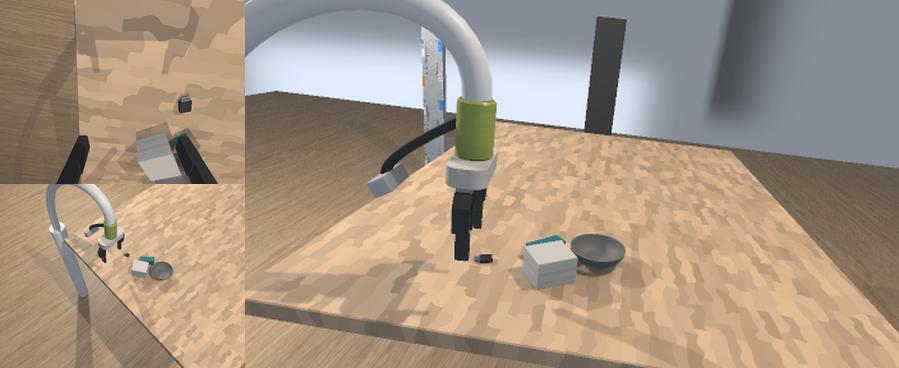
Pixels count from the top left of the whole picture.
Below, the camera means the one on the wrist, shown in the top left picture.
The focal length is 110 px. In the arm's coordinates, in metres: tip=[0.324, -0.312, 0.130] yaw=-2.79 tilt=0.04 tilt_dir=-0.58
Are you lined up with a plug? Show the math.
Plug: pixel (184, 104)
Going straight down, the gripper lands at: (130, 98)
Offset right in the picture ≈ 0.093 m
Offset up in the picture ≈ -0.006 m
Picture right, in the arm's axes = (cos(yaw), sin(yaw)) = (cos(-2.79), sin(-2.79)) = (-0.939, -0.344)
Picture up, in the arm's axes = (-sin(yaw), cos(yaw)) = (0.344, -0.939)
Move = offset right × picture right + offset up × picture up = 0.093 × (-0.939, -0.344) + (-0.006) × (0.344, -0.939) = (-0.089, -0.026) m
New position = tip + move = (0.324, -0.312) + (-0.089, -0.026) = (0.235, -0.338) m
Distance to move = √((-0.089)² + (-0.026)²) = 0.093 m
Lined up (within 0.02 m)? 0.093 ≥ 0.02, so no
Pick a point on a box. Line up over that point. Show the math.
Box: pixel (157, 157)
Going straight down, the gripper lands at: (130, 98)
Offset right in the picture ≈ 0.049 m
Offset up in the picture ≈ -0.093 m
Picture right, in the arm's axes = (cos(yaw), sin(yaw)) = (cos(-2.79), sin(-2.79)) = (-0.939, -0.344)
Picture up, in the arm's axes = (-sin(yaw), cos(yaw)) = (0.344, -0.939)
Move = offset right × picture right + offset up × picture up = 0.049 × (-0.939, -0.344) + (-0.093) × (0.344, -0.939) = (-0.078, 0.070) m
New position = tip + move = (0.324, -0.312) + (-0.078, 0.070) = (0.246, -0.242) m
Distance to move = √((-0.078)² + 0.070²) = 0.105 m
Already lined up (within 0.02 m)? 0.105 ≥ 0.02, so no
